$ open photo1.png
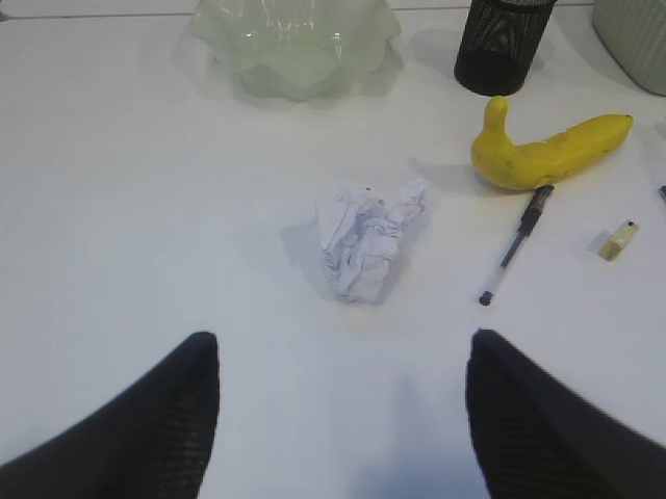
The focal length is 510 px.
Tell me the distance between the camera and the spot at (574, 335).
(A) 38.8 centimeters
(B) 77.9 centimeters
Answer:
(A) 38.8 centimeters
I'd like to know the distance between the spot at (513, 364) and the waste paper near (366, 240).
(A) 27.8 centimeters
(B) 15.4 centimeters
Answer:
(A) 27.8 centimeters
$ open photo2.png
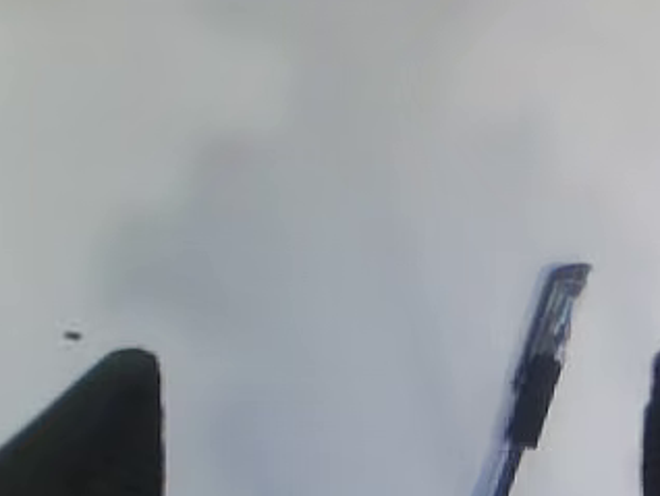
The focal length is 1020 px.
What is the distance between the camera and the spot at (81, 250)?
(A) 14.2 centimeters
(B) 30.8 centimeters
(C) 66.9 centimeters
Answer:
(B) 30.8 centimeters
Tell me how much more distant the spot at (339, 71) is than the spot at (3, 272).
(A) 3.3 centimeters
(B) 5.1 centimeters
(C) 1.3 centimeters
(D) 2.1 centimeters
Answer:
(B) 5.1 centimeters
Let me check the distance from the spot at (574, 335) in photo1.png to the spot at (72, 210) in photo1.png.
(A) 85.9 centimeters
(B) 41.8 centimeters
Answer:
(B) 41.8 centimeters
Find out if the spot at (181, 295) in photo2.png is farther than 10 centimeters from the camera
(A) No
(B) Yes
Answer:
(B) Yes
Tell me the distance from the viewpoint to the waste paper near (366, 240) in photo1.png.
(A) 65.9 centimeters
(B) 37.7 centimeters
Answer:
(B) 37.7 centimeters
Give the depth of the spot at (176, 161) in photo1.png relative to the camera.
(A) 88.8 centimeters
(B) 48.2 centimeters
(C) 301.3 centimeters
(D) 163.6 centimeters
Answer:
(B) 48.2 centimeters
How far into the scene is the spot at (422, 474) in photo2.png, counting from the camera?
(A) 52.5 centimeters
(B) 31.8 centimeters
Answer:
(B) 31.8 centimeters
